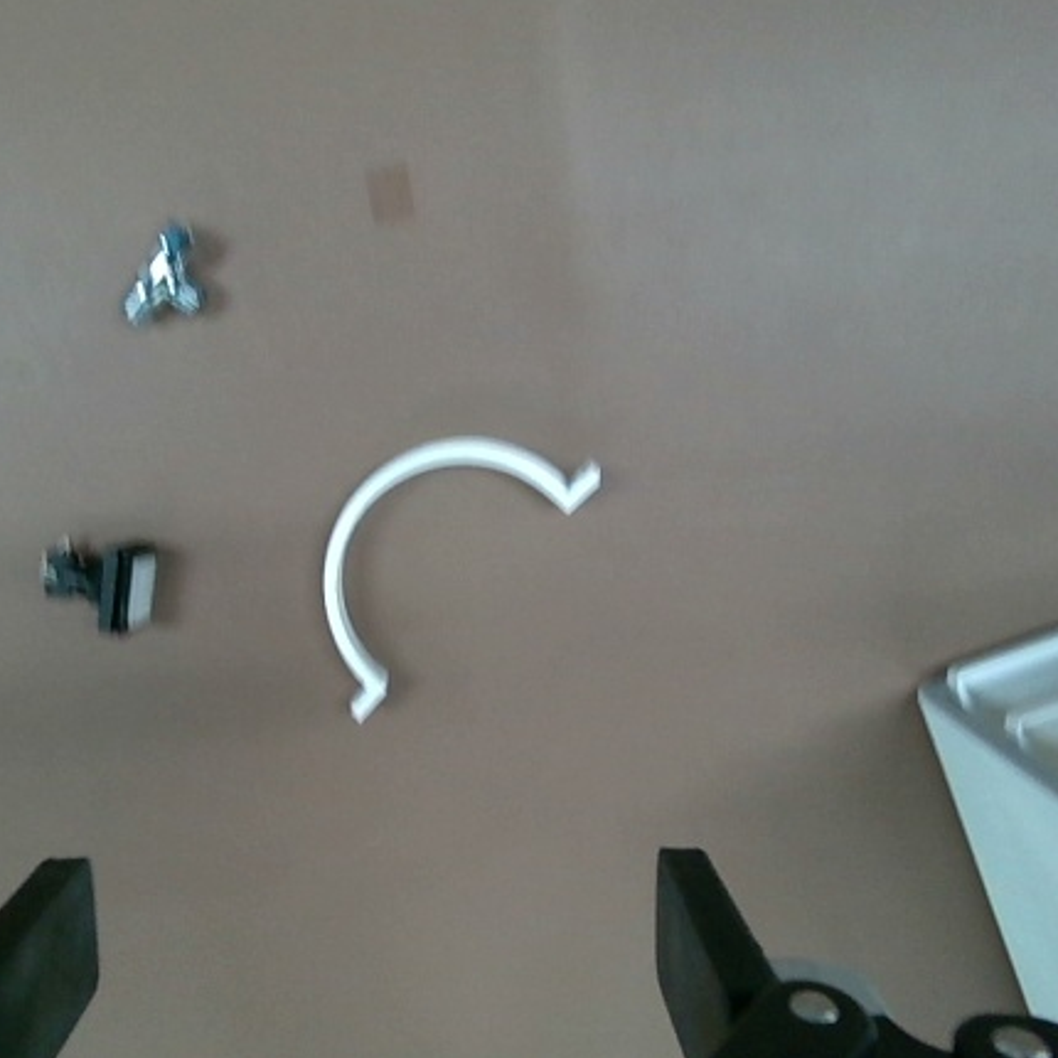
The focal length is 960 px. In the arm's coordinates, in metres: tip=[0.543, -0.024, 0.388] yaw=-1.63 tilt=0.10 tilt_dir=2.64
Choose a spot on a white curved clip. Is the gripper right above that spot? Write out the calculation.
White curved clip: pixel (463, 451)
Going straight down, the gripper lands at: (451, 501)
Error right in the image ≈ 0.008 m
Error up in the image ≈ 0.030 m
Image right, in the arm's axes = (cos(yaw), sin(yaw)) = (cos(-1.63), sin(-1.63)) = (-0.059, -0.998)
Image up, in the arm's axes = (-sin(yaw), cos(yaw)) = (0.998, -0.059)
Move = error right × image right + error up × image up = 0.008 × (-0.059, -0.998) + 0.030 × (0.998, -0.059) = (0.029, -0.010) m
Goal = tip + move = (0.543, -0.024) + (0.029, -0.010) = (0.572, -0.034) m
Length of the move = √(0.029² + (-0.010)²) = 0.031 m
Lined up (within 0.02 m)? 0.031 ≥ 0.02, so no
